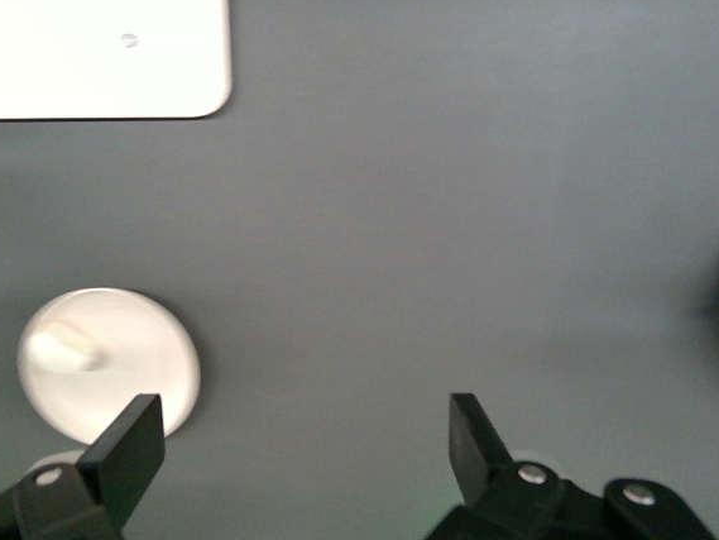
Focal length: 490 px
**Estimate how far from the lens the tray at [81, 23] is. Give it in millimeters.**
It's roughly 505 mm from the lens.

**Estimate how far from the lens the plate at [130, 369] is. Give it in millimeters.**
It's roughly 574 mm from the lens.

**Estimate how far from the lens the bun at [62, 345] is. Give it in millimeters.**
It's roughly 534 mm from the lens.

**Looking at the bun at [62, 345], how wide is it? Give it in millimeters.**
Just about 78 mm.

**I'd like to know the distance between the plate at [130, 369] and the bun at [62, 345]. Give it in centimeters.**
Just about 8.0 cm.

